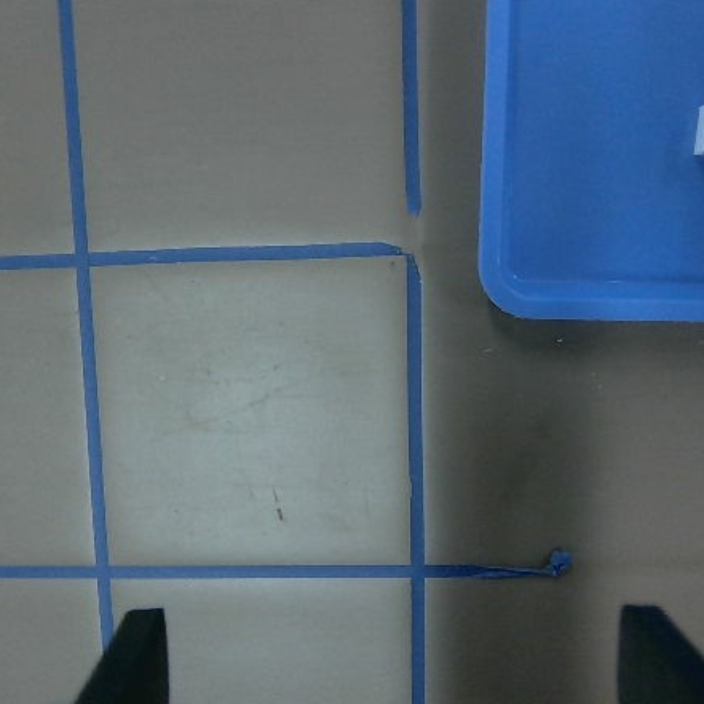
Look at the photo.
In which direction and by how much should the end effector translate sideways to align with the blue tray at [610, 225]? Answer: right by 17.2 centimeters
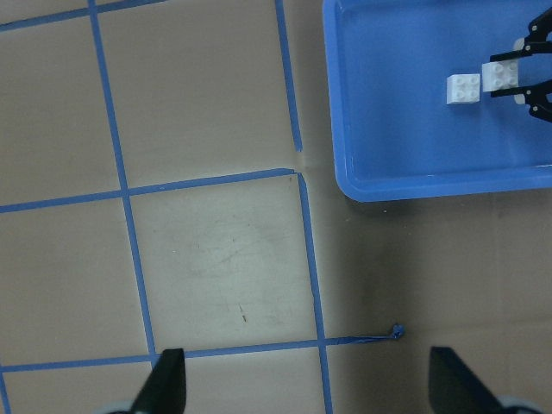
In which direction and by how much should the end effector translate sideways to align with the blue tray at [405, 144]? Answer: right by 14.7 centimeters
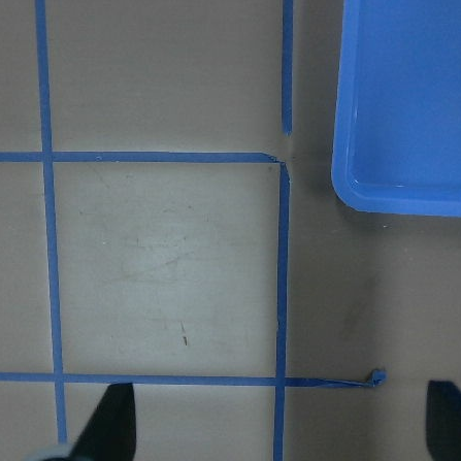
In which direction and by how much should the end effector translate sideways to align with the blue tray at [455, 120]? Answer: right by 19.0 centimeters
